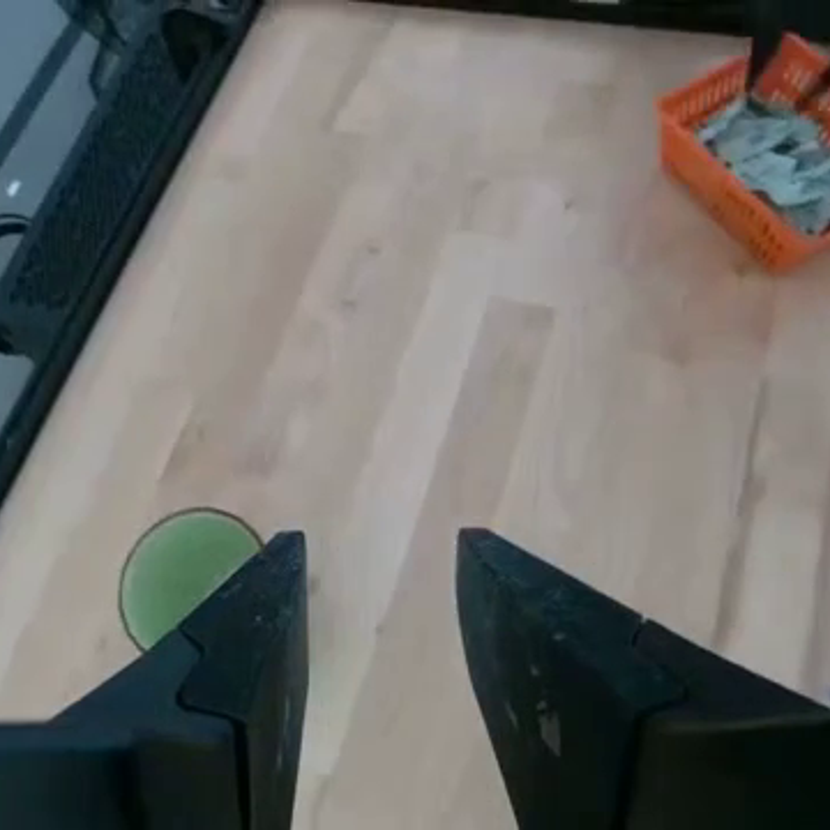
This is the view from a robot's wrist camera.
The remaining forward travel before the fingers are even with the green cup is 0.280 metres.
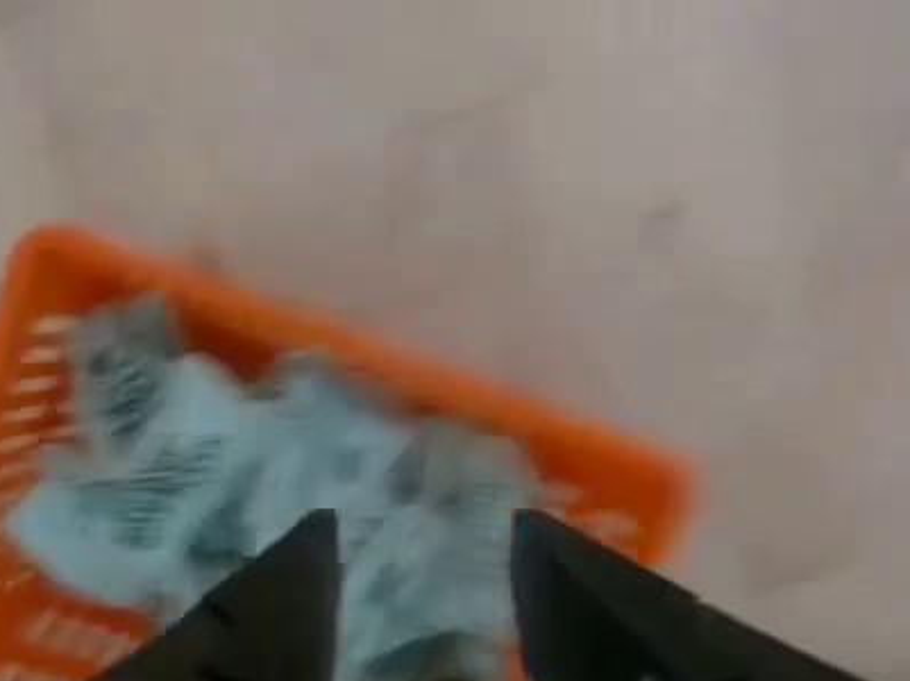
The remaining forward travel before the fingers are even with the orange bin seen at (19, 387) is 0.060 metres.
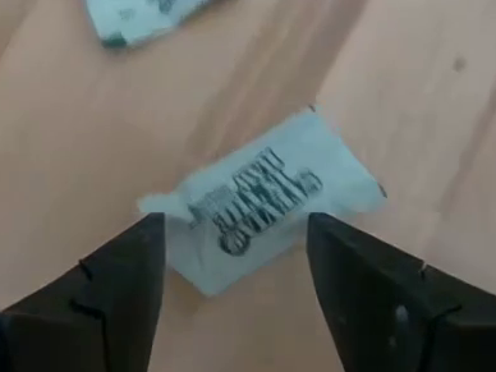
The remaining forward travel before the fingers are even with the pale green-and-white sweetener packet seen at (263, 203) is 0.013 metres.
